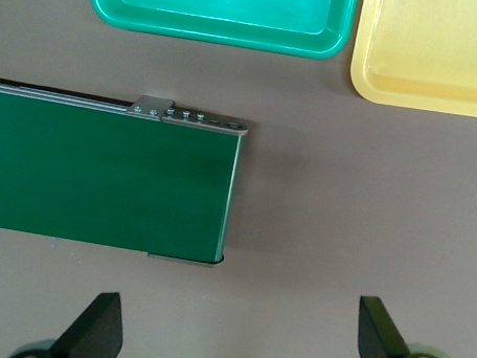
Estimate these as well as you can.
Q: From the camera's view, does the conveyor add to the count of things on the gripper's left side?
Options: no | yes
A: yes
Q: Should a hand pushing the conveyor toward the gripper rest on its right side, camera's view?
Options: yes | no
A: no
